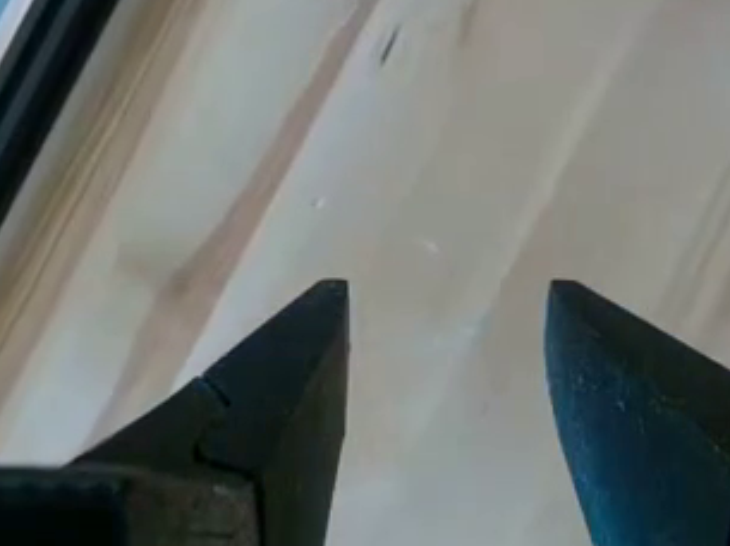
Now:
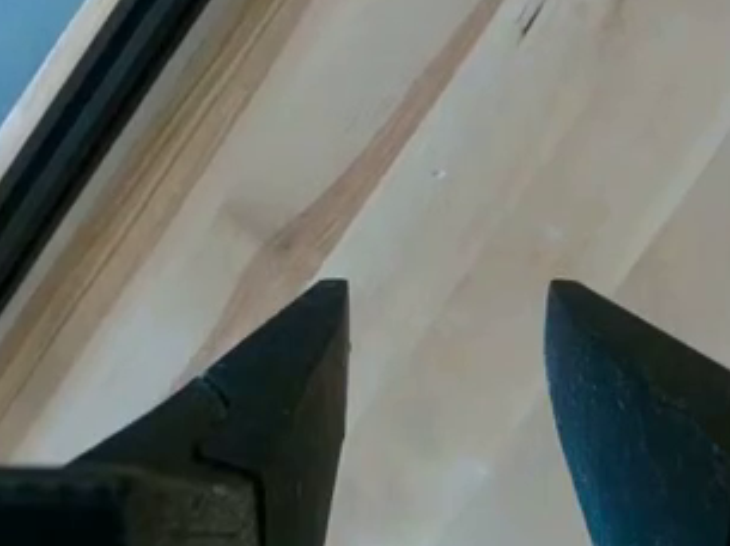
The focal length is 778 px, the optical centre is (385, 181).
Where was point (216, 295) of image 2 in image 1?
[120, 345]
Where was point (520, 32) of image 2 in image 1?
[380, 59]
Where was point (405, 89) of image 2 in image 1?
[278, 125]
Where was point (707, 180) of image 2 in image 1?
[569, 180]
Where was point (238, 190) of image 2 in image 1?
[131, 240]
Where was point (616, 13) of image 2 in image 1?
[468, 30]
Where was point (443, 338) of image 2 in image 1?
hidden
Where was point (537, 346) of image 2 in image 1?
[427, 358]
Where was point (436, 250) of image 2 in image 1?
[323, 276]
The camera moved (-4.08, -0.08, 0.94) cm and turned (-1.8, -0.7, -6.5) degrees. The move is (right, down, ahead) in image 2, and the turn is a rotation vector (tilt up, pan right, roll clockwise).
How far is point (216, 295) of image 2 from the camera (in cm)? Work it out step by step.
Match in image 1: (120, 345)
Lens distortion: small
With the camera's turn undone = (120, 345) rotated by (1.8, 0.7, 6.5) degrees = (117, 289)
Parallax in x = 117 - 216 = -99 px
Pixels from centre = 117 - 385 = -268 px
Depth = (focal length * move right - pixels from centre * move ahead) / parallax = (778 * (-4.08) - (-268) * 0.94) / (-99) = (-3174.24 - (-251.92)) / (-99) = -2922.32 / (-99) = 29.5 cm
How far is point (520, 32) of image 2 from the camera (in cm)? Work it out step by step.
Match in image 1: (380, 59)
Lens distortion: small
With the camera's turn undone = (380, 59) rotated by (1.8, 0.7, 6.5) degrees = (405, 35)
Parallax in x = 405 - 520 = -115 px
Pixels from centre = 405 - 385 = 20 px
Depth = (focal length * move right - pixels from centre * move ahead) / parallax = (778 * (-4.08) - 20 * 0.94) / (-115) = (-3174.24 - 18.8) / (-115) = -3193.04 / (-115) = 27.8 cm
